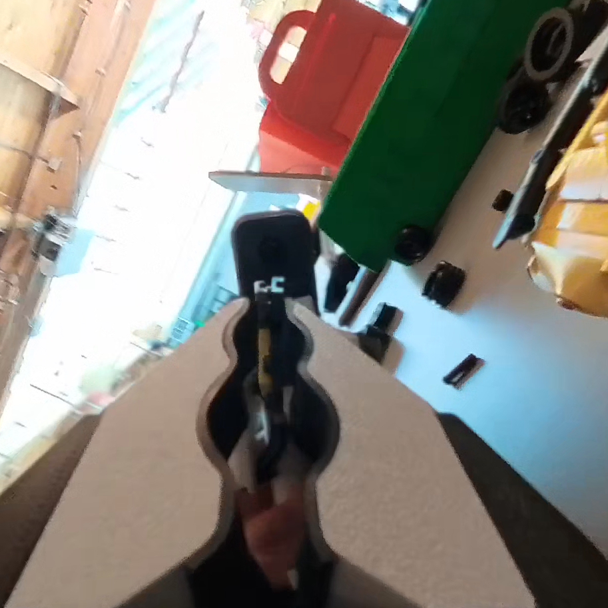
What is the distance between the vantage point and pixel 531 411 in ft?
0.691

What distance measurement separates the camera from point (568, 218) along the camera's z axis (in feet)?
0.514

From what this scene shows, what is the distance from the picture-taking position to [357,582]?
0.212 feet

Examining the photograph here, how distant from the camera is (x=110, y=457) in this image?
8.2 centimetres

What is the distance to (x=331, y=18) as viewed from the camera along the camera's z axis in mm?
1053

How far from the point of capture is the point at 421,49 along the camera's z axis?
18.87 inches

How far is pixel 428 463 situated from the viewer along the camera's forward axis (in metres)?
0.084

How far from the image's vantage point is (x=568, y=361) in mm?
207
